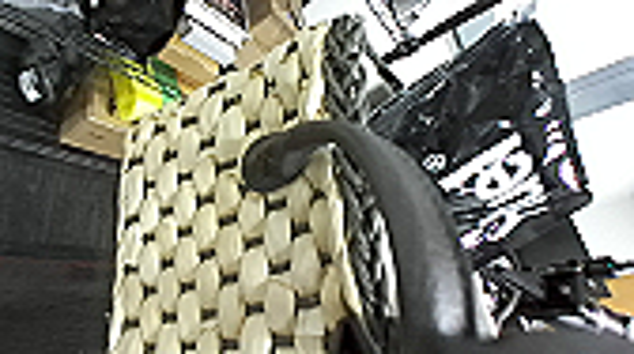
does pixel (81,235) sit further than 200 centimeters away from the lens
a: Yes
b: No
b

